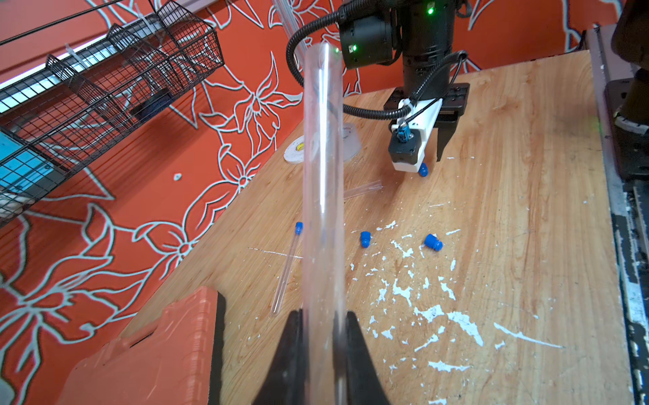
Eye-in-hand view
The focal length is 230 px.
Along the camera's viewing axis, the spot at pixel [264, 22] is 714 millimetres out.
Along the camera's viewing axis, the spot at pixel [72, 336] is 453 millimetres out.
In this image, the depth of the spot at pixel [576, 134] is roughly 327 millimetres.
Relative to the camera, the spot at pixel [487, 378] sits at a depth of 210 millimetres.
